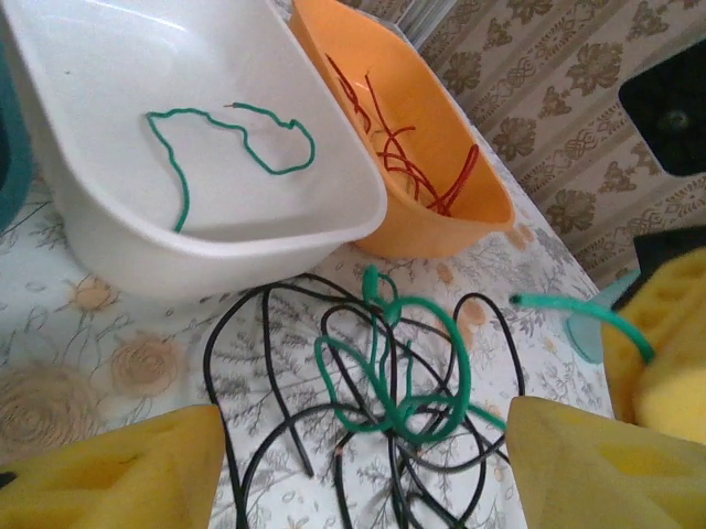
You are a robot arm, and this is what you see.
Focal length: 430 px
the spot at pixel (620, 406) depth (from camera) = 10.3 centimetres.
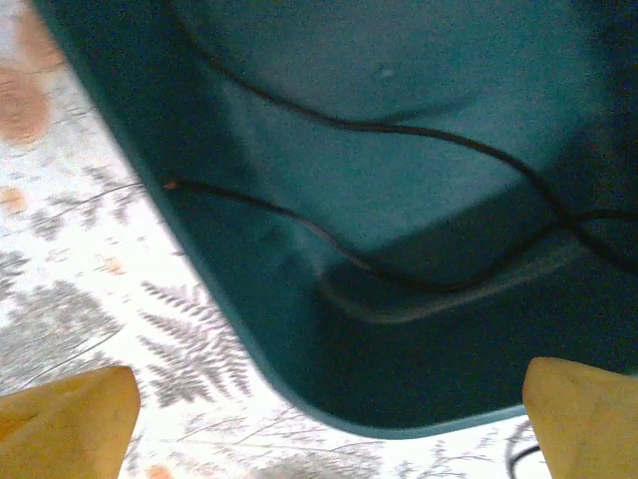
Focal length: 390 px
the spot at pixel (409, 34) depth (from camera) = 15.2 centimetres.
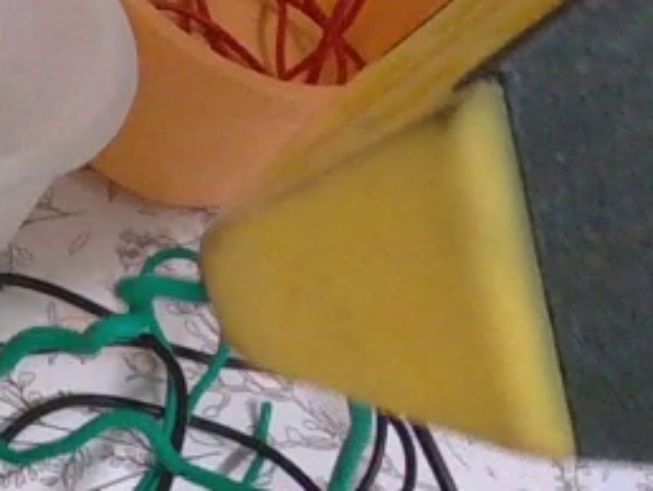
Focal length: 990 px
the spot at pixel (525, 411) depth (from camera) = 8.7 centimetres.
